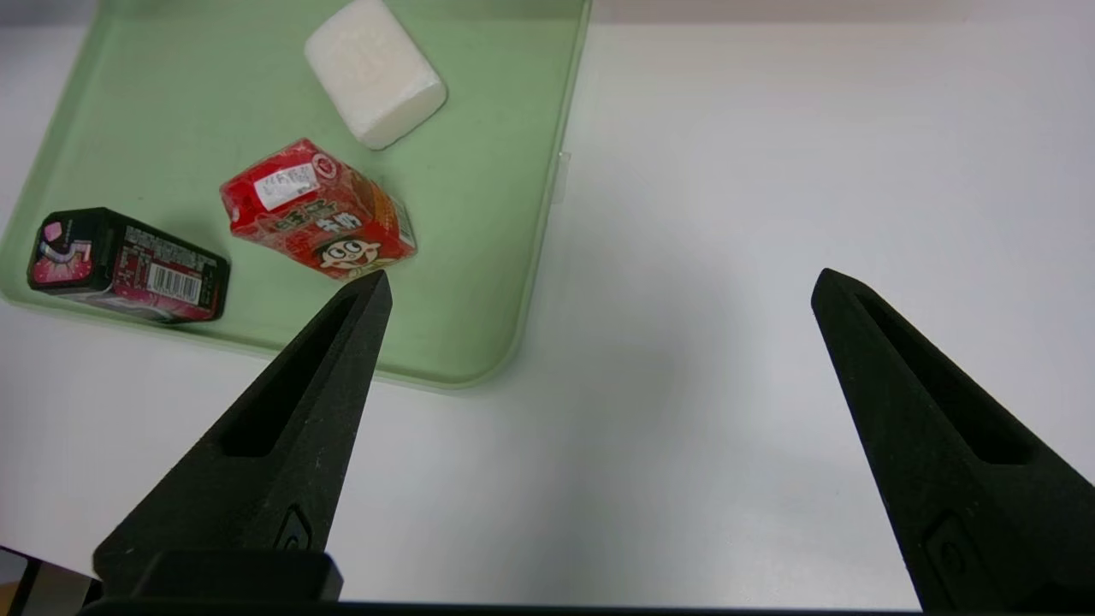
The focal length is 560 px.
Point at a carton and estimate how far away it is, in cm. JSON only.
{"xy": [317, 210], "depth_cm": 24.3}
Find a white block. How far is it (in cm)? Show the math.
Pixel: (375, 73)
Opposite edges: (332, 102), (413, 42)
Size in the image = sqrt((413 - 332)^2 + (102 - 42)^2) = 101 px
Physical size: about 5.9 cm
Depth = focal length * physical size / size in the image = 560 * 5.9 / 101 = 32.7 cm
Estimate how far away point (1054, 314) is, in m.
0.239
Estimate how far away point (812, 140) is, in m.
0.282
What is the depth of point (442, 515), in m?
0.278
